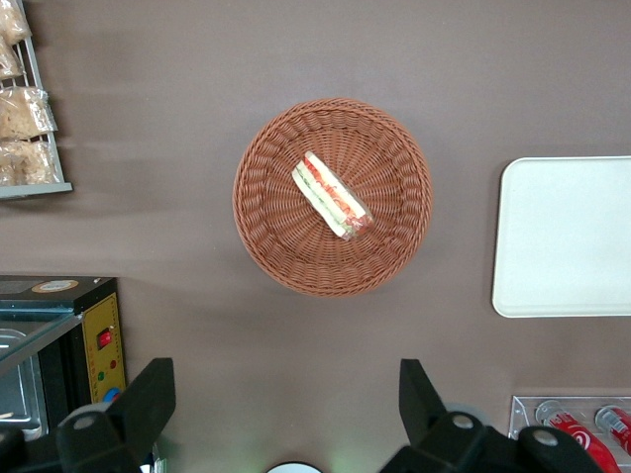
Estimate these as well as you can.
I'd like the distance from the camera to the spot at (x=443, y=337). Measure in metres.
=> About 0.662 m
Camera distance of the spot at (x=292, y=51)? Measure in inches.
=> About 22.9 in
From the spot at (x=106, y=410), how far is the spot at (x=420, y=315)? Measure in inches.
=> About 23.6 in
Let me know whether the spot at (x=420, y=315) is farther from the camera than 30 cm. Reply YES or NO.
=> YES
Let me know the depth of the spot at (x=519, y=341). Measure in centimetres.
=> About 66.0 cm
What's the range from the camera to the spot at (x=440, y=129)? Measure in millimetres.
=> About 598 mm
